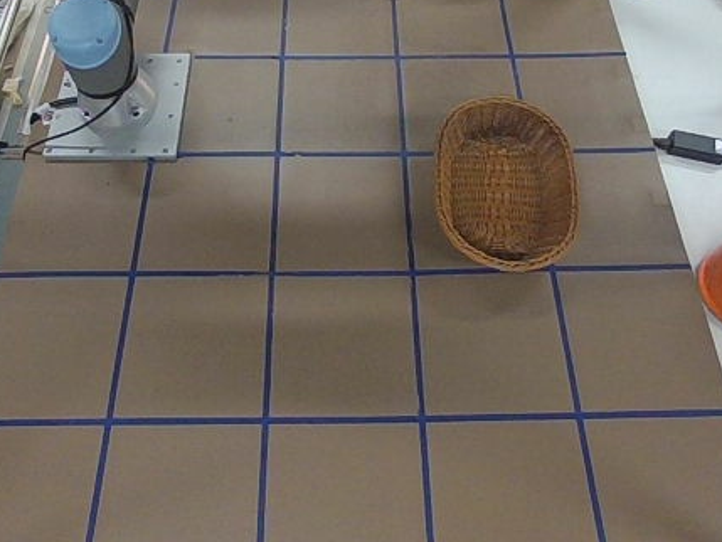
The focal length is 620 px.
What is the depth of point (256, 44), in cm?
131.8
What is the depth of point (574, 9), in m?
1.364
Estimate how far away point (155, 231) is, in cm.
110.8
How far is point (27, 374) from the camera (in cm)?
98.2
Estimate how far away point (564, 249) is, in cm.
102.2
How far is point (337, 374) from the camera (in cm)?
98.0
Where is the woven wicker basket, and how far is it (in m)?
(507, 184), 1.126 m
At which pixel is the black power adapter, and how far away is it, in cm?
(677, 142), 126.3 cm
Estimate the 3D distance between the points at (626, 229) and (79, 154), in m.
1.010
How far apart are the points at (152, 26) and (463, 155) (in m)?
0.725
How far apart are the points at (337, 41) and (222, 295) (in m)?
0.596
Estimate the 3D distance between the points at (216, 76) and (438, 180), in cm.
51.7
